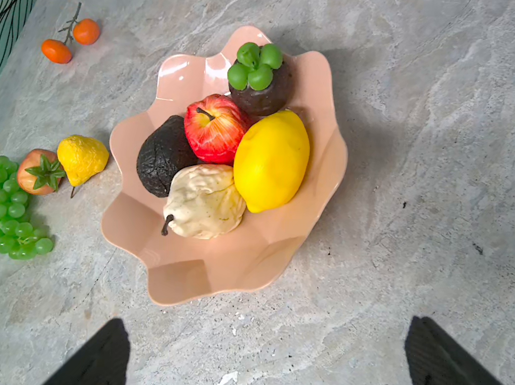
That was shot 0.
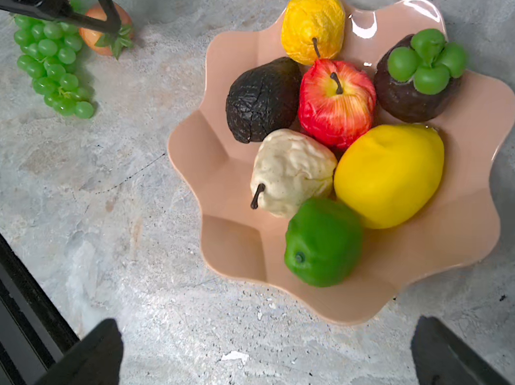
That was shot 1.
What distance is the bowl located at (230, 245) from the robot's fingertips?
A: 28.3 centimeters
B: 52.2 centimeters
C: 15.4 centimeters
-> C
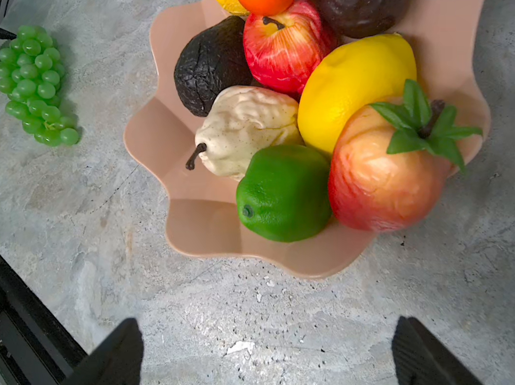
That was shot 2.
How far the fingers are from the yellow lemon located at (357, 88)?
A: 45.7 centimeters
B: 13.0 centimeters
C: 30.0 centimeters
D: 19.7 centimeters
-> B
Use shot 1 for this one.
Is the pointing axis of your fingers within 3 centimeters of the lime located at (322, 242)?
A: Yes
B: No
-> B
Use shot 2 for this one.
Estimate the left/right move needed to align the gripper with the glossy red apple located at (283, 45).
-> right by 1.4 centimeters
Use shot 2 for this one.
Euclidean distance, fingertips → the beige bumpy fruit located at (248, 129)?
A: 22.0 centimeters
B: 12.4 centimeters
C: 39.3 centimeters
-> B
